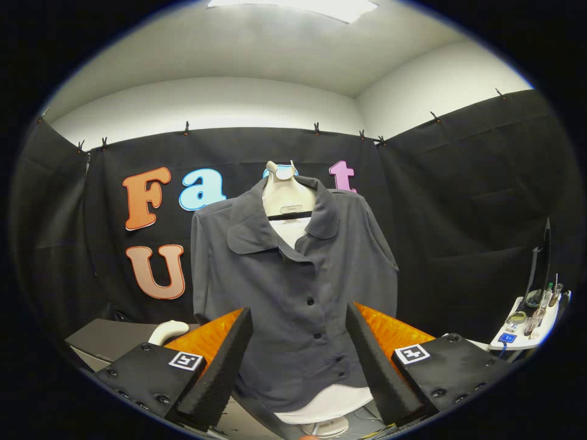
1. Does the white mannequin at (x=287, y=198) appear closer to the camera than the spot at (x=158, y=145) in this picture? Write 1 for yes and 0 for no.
1
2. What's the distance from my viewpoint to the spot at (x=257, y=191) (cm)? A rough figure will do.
41
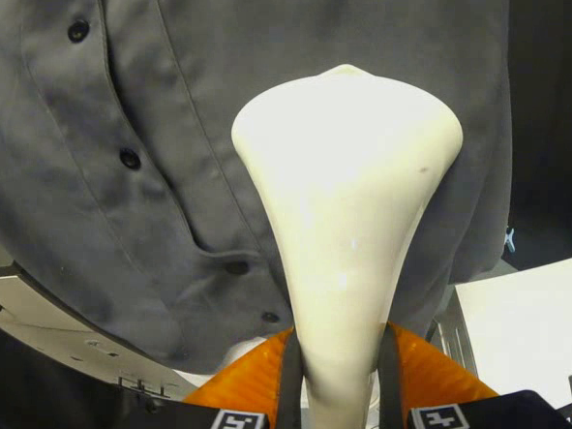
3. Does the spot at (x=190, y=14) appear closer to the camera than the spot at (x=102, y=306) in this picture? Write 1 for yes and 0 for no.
1
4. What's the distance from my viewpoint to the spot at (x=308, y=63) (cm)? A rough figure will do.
14
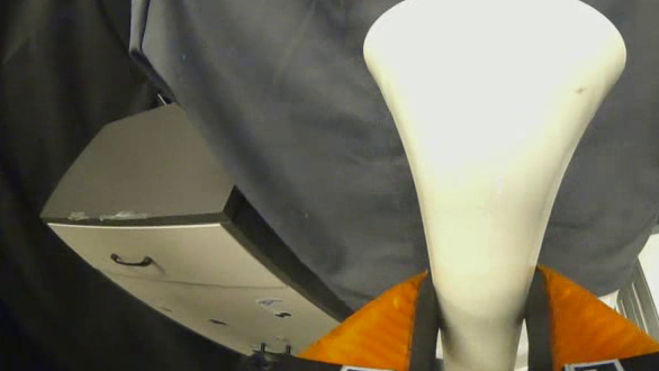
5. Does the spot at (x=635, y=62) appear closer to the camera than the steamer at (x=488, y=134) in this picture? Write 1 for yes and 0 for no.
0
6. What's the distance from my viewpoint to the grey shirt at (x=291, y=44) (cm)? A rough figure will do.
23
